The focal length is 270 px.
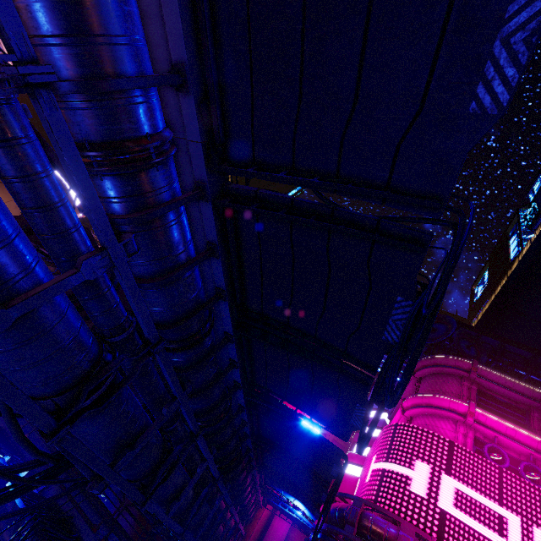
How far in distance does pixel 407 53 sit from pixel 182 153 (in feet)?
14.0

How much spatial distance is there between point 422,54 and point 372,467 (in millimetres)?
25869

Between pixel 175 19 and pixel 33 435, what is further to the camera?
pixel 33 435

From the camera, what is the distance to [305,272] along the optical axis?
626 cm

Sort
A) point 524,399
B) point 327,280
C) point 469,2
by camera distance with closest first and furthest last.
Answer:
point 469,2 < point 327,280 < point 524,399

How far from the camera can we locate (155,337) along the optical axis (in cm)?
600

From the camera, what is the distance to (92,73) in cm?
375

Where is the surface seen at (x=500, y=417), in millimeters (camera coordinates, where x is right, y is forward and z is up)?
(18387, 21672, -11750)

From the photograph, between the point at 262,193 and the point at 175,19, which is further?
the point at 262,193

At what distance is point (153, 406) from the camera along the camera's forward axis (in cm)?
850

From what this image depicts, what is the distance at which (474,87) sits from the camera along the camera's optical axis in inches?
123

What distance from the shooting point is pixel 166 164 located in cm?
510

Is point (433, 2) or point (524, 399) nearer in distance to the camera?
point (433, 2)

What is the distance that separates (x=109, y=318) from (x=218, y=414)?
6672mm

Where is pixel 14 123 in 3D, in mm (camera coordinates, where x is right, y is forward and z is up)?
(-3543, 3748, 2032)

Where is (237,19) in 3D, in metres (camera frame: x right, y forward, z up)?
(-0.51, 4.09, 3.79)

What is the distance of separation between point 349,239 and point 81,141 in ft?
15.7

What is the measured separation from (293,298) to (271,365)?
370cm

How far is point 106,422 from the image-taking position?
235 inches

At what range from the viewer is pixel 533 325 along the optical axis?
4975 cm

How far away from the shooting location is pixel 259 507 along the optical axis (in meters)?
23.1

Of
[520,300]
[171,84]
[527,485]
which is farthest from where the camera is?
[520,300]

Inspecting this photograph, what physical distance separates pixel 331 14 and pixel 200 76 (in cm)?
230
